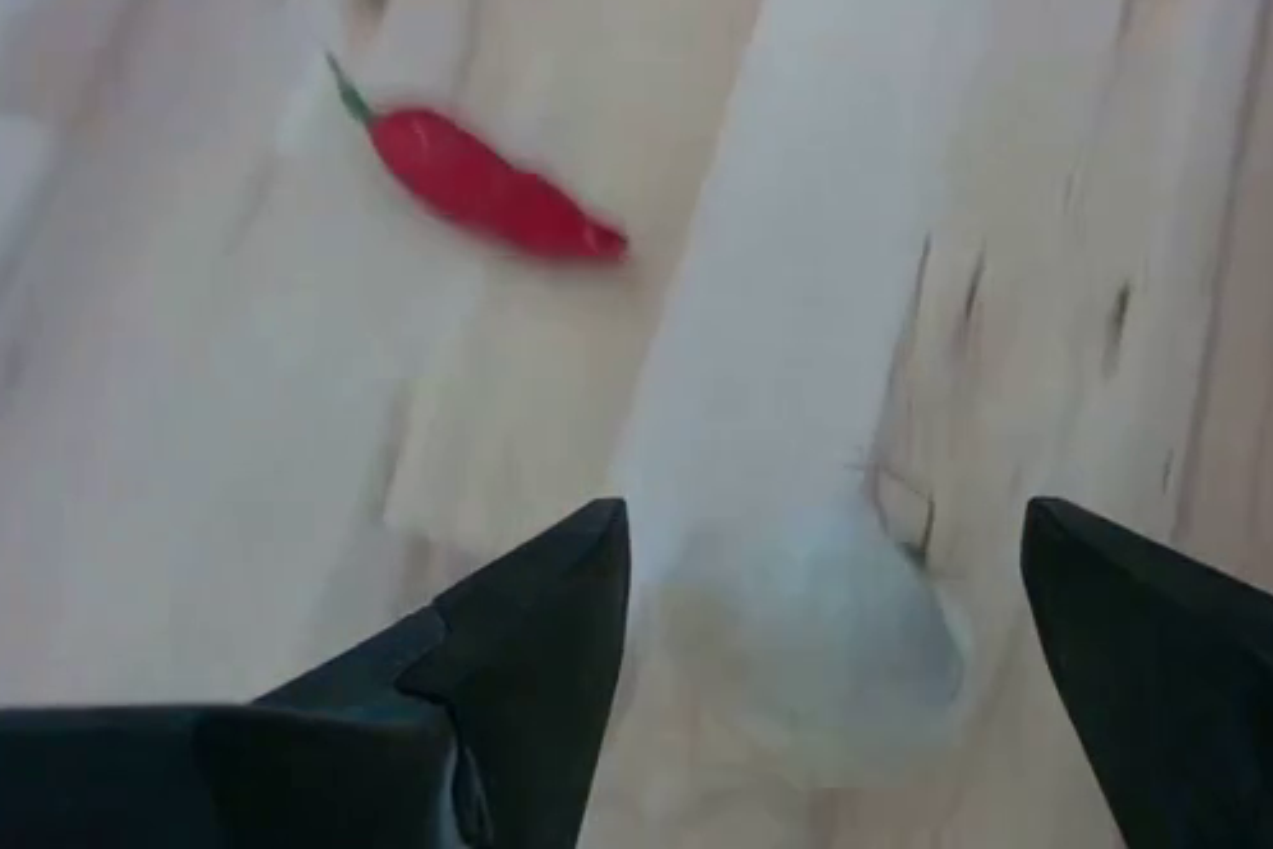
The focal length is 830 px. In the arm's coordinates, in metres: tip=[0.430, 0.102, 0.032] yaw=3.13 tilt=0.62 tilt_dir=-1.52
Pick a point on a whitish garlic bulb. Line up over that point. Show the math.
Whitish garlic bulb: pixel (824, 658)
Where the gripper would land: (826, 542)
Offset right in the picture ≈ 0.000 m
Offset up in the picture ≈ -0.014 m
Picture right, in the arm's axes = (cos(yaw), sin(yaw)) = (cos(3.13), sin(3.13)) = (-1.000, 0.012)
Picture up, in the arm's axes = (-sin(yaw), cos(yaw)) = (-0.012, -1.000)
Move = offset right × picture right + offset up × picture up = 0.000 × (-1.000, 0.012) + (-0.014) × (-0.012, -1.000) = (0.000, 0.014) m
Goal = tip + move = (0.430, 0.102) + (0.000, 0.014) = (0.430, 0.116) m
Length of the move = √(0.000² + 0.014²) = 0.014 m
Lined up to begin with (within 0.02 m)? 0.014 < 0.02, so yes
